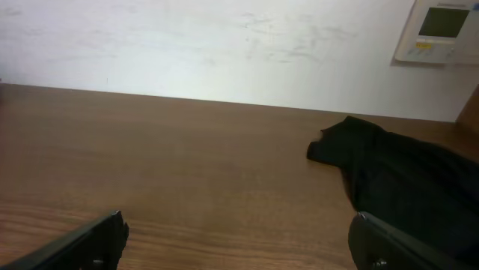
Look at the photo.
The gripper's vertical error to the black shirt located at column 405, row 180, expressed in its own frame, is 0.152 metres down.
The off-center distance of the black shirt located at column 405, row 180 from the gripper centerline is 0.262 metres right.
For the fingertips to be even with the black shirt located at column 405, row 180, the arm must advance 0.244 metres.
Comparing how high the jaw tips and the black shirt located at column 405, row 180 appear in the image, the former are lower.
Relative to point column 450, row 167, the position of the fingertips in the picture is lower.
